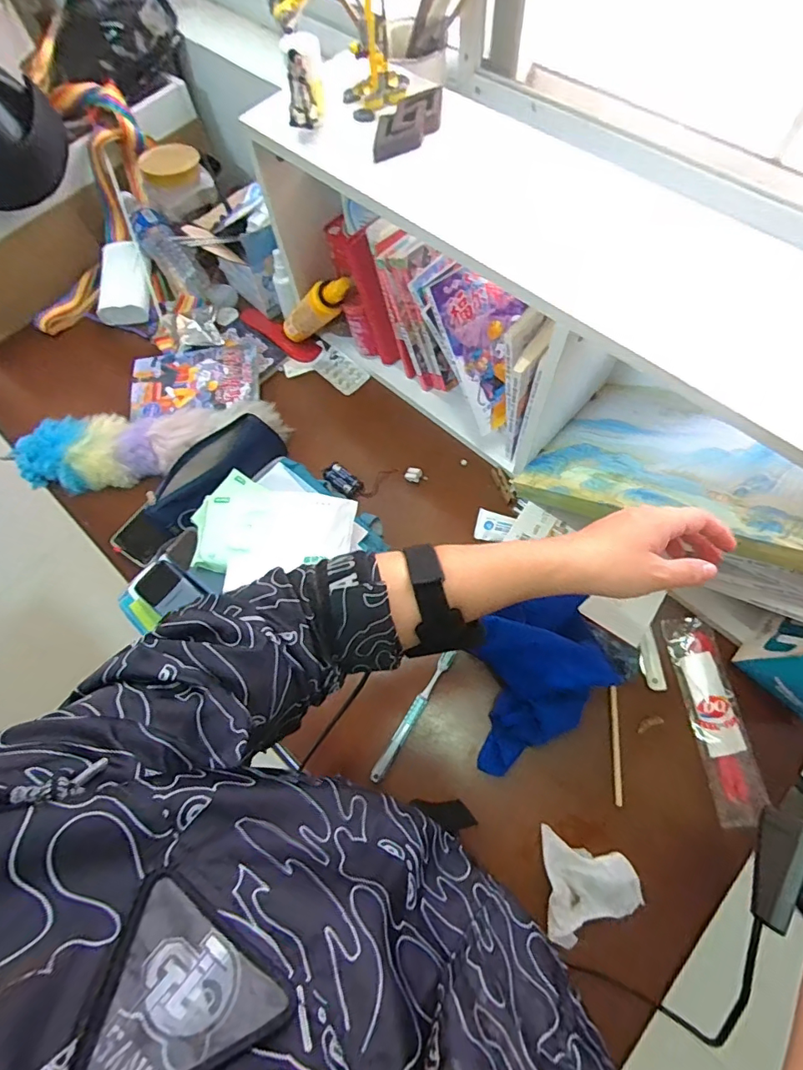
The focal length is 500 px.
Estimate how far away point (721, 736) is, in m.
0.597
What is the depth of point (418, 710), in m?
0.617
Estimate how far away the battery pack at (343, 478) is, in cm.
75.5
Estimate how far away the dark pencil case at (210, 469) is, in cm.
71.4
